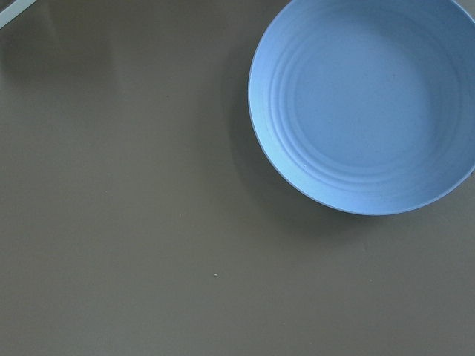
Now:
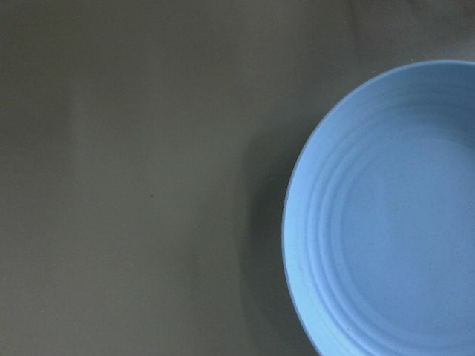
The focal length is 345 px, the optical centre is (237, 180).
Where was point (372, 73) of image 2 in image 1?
out of view
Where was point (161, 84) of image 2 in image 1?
[168, 23]
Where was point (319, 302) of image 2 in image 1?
[282, 149]
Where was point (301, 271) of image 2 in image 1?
[267, 129]
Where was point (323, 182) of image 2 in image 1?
[280, 72]
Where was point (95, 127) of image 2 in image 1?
[129, 57]
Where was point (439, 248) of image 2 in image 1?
[365, 109]
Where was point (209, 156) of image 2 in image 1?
[203, 67]
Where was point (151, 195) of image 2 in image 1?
[169, 96]
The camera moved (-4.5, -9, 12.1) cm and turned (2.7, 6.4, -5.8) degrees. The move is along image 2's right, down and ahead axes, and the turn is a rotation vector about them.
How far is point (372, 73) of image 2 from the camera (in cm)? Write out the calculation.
Match in image 1: out of view, so can't triangulate
Depth ≈ 25.0 cm
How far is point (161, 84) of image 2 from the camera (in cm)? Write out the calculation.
Match in image 1: (168, 23)
Lens distortion: small
With the camera's turn undone = (168, 23) rotated by (-2.7, -6.4, 5.8) degrees = (145, 30)
Parallax in y = 30 − 84 = -54 px
Pixels from centre = 30 − 180 = -150 px
Depth = (focal length × move down − pixels from centre × move ahead) ÷ parallax = (345 × (-9) − (-150) × 12.1) ÷ (-54) = (-3105 − (-1815)) ÷ (-54) = -1290 ÷ (-54) = 23.9 cm
